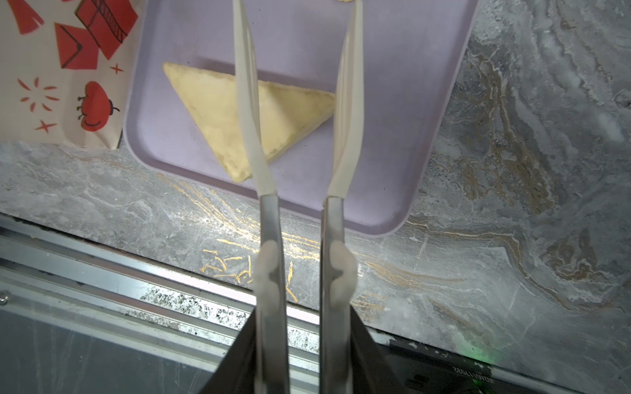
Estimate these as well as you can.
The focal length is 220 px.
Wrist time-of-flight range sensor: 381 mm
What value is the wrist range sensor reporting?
The wrist range sensor is reporting 381 mm.
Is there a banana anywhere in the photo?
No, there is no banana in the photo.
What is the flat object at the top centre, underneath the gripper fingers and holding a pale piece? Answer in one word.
Tray
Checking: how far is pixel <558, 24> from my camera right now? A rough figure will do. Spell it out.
Twenty centimetres.
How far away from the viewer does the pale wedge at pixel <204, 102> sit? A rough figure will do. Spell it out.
Sixteen centimetres.
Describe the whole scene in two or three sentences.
A pair of pale gripper fingers reaches over a light purple tray holding a flat, cream-coloured triangular piece. The tray rests on a grey marble-patterned surface with gold veining, beside a beige sheet or bag printed with red designs at the upper left. A metal rail or frame runs along the lower edge of the surface, with thin yellowish shreds scattered near it.
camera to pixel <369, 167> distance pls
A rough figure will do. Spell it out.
Twenty-one centimetres.
